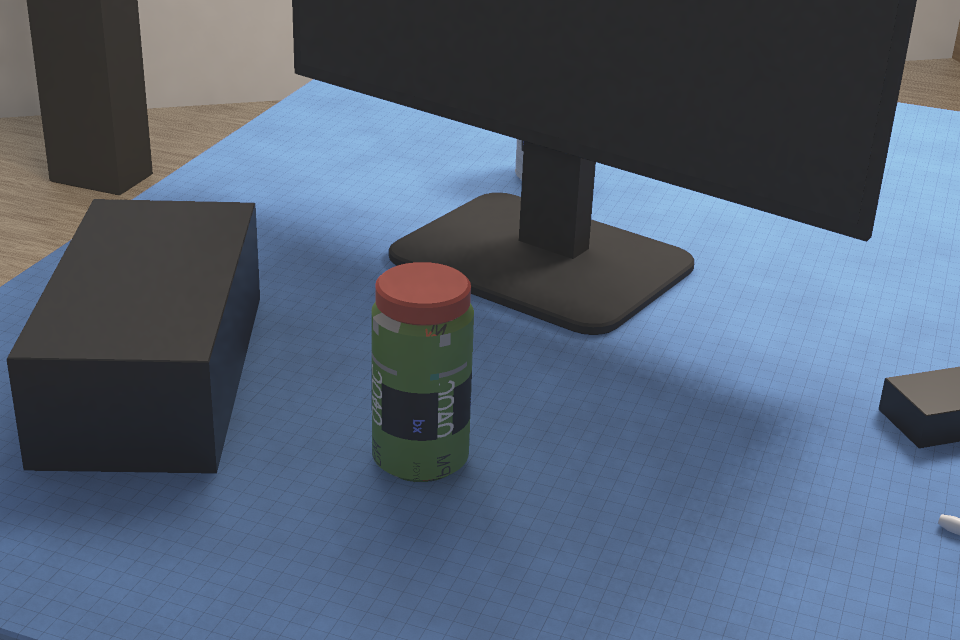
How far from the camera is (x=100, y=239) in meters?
0.981

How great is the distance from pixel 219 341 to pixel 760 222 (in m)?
0.568

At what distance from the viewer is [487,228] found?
1192 millimetres

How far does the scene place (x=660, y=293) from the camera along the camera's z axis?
1109 millimetres

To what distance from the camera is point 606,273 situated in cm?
112.5

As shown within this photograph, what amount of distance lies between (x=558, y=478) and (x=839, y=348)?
0.287 meters

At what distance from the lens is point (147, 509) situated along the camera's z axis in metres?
0.846

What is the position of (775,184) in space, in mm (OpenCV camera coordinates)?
(214, -98, 996)

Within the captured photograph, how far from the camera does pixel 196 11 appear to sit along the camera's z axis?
3393mm

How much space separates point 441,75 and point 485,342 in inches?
9.64

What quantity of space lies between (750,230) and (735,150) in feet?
0.777

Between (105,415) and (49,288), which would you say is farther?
(49,288)

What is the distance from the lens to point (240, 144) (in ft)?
4.482

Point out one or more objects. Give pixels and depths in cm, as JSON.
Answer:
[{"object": "box", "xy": [139, 339], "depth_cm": 86.0}]

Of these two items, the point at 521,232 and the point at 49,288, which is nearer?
the point at 49,288

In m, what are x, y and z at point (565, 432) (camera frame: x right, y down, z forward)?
(0.058, 0.077, 0.936)

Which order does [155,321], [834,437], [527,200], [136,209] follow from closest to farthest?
[155,321]
[834,437]
[136,209]
[527,200]

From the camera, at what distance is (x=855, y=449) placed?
3.052ft
